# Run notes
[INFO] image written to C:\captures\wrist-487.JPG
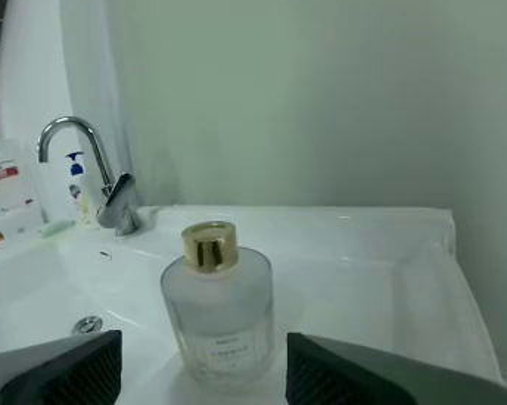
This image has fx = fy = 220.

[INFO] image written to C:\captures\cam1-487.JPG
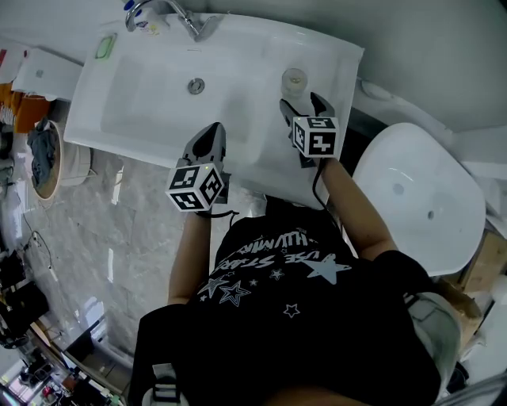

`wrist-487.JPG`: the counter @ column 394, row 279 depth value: 20.7 cm
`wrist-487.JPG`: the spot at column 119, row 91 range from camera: 59.3 cm
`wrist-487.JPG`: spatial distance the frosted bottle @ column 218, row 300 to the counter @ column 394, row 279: 19.3 cm
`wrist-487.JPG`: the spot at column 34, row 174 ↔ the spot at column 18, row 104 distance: 48.2 cm
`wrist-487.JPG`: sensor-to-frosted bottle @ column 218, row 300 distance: 10.0 cm
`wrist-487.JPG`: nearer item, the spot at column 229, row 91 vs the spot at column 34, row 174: the spot at column 229, row 91
